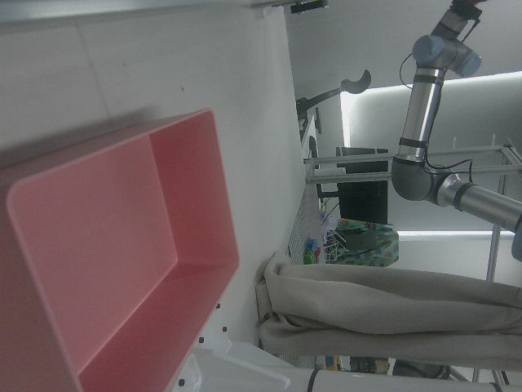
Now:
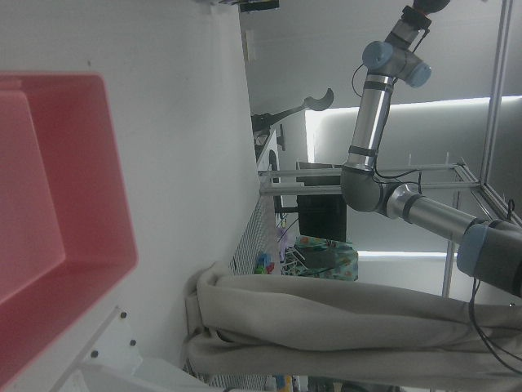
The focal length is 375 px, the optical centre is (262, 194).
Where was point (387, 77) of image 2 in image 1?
[437, 70]
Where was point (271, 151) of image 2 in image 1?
[310, 137]
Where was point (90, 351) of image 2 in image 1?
[198, 338]
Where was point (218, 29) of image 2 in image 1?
[269, 30]
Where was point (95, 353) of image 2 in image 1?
[202, 339]
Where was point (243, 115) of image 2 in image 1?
[290, 109]
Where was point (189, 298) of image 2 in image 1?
[259, 286]
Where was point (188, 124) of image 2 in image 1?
[250, 128]
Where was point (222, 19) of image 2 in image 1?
[271, 20]
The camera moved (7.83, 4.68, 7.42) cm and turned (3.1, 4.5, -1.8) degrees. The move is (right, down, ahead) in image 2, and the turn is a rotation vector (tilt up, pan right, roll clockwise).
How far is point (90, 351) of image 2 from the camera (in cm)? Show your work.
In image 1: (198, 338)
Lens distortion: small
With the camera's turn undone = (198, 338) rotated by (-3.1, -4.5, 1.8) degrees = (160, 362)
Shift in x = 160 − 90 = 70 px
Pixels from centre = 160 − 262 = -102 px
Depth = (focal length × move right − pixels from centre × move ahead) ÷ shift = (375 × 7.83 − (-102) × 7.42) ÷ 70 = (2936.25 − (-756.84)) ÷ 70 = 3693.09 ÷ 70 = 52.8 cm
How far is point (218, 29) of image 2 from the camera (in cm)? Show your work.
In image 1: (269, 30)
Lens distortion: small
With the camera's turn undone = (269, 30) rotated by (-3.1, -4.5, 1.8) degrees = (244, 53)
Shift in x = 244 − 218 = 26 px
Pixels from centre = 244 − 262 = -18 px
Depth = (focal length × move right − pixels from centre × move ahead) ÷ shift = (375 × 7.83 − (-18) × 7.42) ÷ 26 = (2936.25 − (-133.56)) ÷ 26 = 3069.81 ÷ 26 = 118.1 cm
